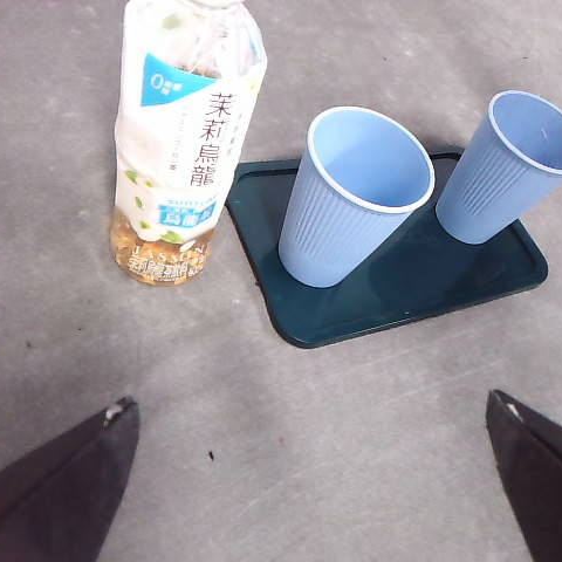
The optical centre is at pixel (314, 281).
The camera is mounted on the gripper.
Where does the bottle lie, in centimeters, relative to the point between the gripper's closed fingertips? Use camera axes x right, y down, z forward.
[-6.2, -9.4, 12.3]

